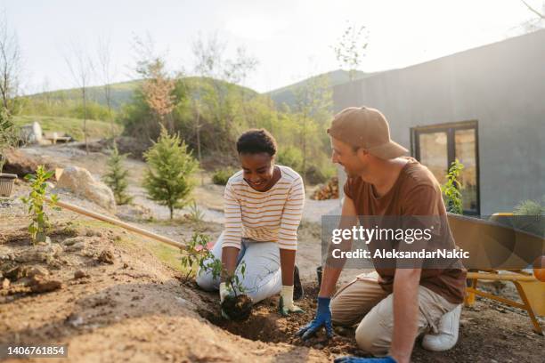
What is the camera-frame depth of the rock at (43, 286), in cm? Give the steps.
Edges: (28, 285), (62, 285)
Real span across the view ~ 17.5 cm
Span in the image = 62 - 28 = 34 px
Focal length ~ 430 px
Depth = focal length * real span / span in the image = 430 * 17.5 / 34 = 221.3 cm
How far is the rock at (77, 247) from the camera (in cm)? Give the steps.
Edges: (66, 249), (86, 244)
Real span across the view ~ 14.7 cm
Span in the image = sqrt((86 - 66)**2 + (249 - 244)**2) = 21 px
Depth = focal length * real span / span in the image = 430 * 14.7 / 21 = 301.0 cm
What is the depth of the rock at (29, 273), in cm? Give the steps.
Edges: (3, 276), (48, 270)
Real span across the view ~ 24.5 cm
Span in the image = sqrt((48 - 3)**2 + (276 - 270)**2) = 45 px
Depth = focal length * real span / span in the image = 430 * 24.5 / 45 = 234.1 cm
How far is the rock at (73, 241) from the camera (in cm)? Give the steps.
Edges: (62, 242), (85, 239)
Real span across the view ~ 16.6 cm
Span in the image = sqrt((85 - 62)**2 + (242 - 239)**2) = 23 px
Depth = focal length * real span / span in the image = 430 * 16.6 / 23 = 310.3 cm
